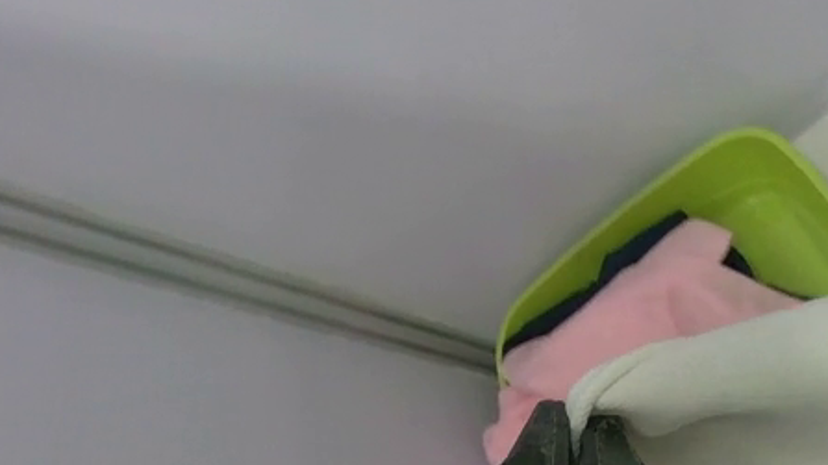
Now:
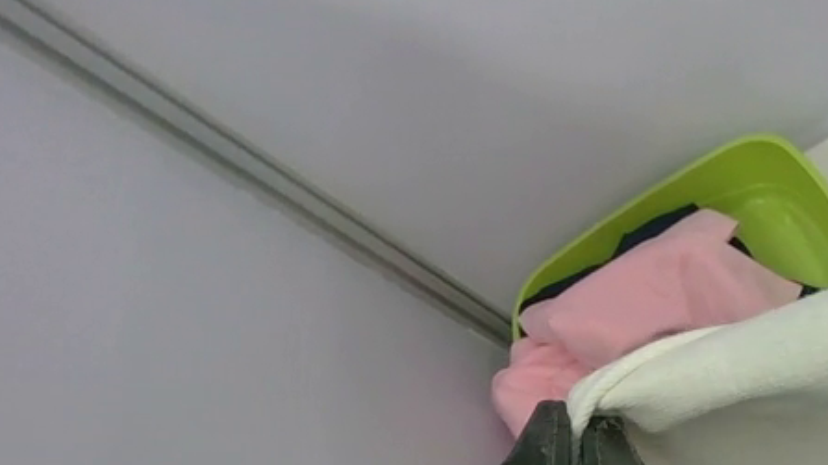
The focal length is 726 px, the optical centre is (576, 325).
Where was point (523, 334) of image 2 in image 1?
[508, 384]
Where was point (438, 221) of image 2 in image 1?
[397, 272]
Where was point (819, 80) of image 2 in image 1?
[809, 51]
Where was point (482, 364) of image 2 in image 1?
[475, 407]
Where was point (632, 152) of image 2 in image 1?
[602, 165]
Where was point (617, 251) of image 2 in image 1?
[600, 278]
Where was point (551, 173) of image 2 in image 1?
[513, 202]
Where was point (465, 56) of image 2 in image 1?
[384, 104]
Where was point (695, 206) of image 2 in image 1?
[683, 214]
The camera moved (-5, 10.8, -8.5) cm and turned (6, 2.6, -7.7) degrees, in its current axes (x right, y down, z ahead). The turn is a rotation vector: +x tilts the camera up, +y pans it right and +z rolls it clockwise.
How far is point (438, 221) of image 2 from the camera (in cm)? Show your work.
In image 1: (397, 272)
Lens distortion: small
With the camera's turn undone = (397, 272) rotated by (-6, -2.6, 7.7) degrees = (366, 322)
Shift in y = 322 - 221 = 101 px
Pixels from centre = 322 - 325 = -3 px
Depth = (focal length * move down - pixels from centre * move ahead) / shift = (726 * 10.8 - (-3) * (-8.5)) / 101 = (7840.8 - 25.5) / 101 = 7815.3 / 101 = 77.4 cm
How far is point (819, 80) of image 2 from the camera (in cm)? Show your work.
In image 1: (809, 51)
Lens distortion: small
With the camera's turn undone = (809, 51) rotated by (-6, -2.6, 7.7) degrees = (795, 167)
Shift in y = 167 - 80 = 87 px
Pixels from centre = 167 - 325 = -158 px
Depth = (focal length * move down - pixels from centre * move ahead) / shift = (726 * 10.8 - (-158) * (-8.5)) / 87 = (7840.8 - 1343) / 87 = 6497.8 / 87 = 74.7 cm
